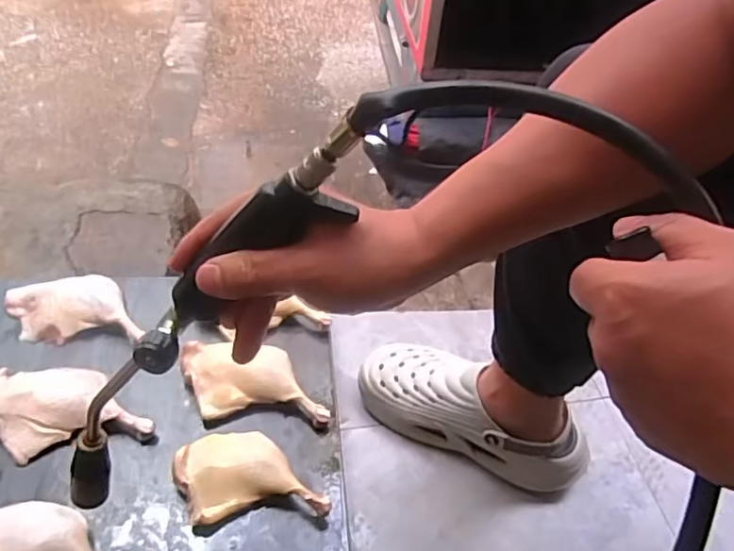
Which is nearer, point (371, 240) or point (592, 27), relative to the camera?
point (371, 240)

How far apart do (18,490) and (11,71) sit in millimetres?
2197

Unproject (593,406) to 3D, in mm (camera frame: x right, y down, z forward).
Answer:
(292, 168, 782)

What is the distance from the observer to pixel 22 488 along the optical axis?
58.7 cm

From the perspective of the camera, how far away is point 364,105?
272 millimetres

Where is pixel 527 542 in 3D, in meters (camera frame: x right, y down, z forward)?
(0.177, 0.294, 0.670)

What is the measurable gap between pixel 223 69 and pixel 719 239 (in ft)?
8.09

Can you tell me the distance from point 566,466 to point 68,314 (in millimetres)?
595

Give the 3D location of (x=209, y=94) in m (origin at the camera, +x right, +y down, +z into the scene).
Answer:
(-0.595, -0.685, 2.302)

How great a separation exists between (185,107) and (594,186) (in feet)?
7.03

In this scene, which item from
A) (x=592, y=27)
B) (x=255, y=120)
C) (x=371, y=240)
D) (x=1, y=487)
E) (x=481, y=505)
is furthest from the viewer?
(x=255, y=120)

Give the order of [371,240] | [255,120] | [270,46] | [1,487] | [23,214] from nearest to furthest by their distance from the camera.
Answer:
[371,240] < [1,487] < [23,214] < [255,120] < [270,46]

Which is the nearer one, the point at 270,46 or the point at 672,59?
the point at 672,59

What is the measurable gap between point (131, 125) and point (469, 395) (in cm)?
178.5

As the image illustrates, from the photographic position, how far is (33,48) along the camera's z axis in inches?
96.35

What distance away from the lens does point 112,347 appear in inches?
27.84

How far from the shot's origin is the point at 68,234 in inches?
39.91

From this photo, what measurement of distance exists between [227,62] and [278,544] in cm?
227.3

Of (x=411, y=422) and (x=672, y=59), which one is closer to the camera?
(x=672, y=59)

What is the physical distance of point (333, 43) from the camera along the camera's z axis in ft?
9.10

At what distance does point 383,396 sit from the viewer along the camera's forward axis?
73.0 cm

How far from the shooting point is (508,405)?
0.65m

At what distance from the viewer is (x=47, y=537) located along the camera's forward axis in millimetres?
525
